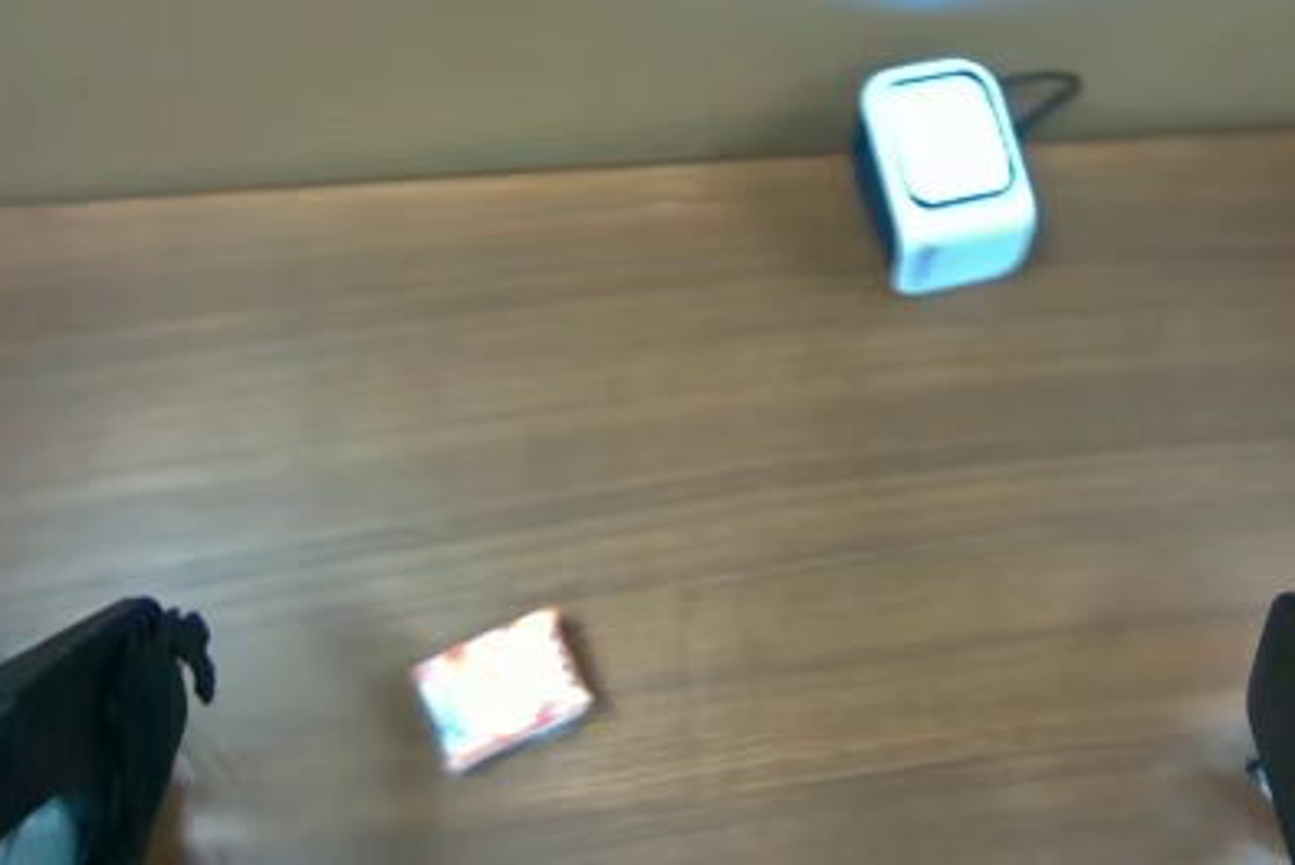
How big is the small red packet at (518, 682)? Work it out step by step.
Actual size ~ 6.8 cm
Edges: (433, 719), (569, 661)
Size in pixels = sqrt((569 - 433)**2 + (719 - 661)**2) = 148 px
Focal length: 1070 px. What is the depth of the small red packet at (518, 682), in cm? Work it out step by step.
Depth = focal length * actual size / size in pixels = 1070 * 6.8 / 148 = 49.2 cm
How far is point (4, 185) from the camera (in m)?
0.66
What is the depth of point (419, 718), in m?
0.53
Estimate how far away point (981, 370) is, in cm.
65.0
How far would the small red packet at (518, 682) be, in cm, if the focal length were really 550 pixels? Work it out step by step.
Depth = focal length * actual size / size in pixels = 550 * 6.8 / 148 = 25.3 cm
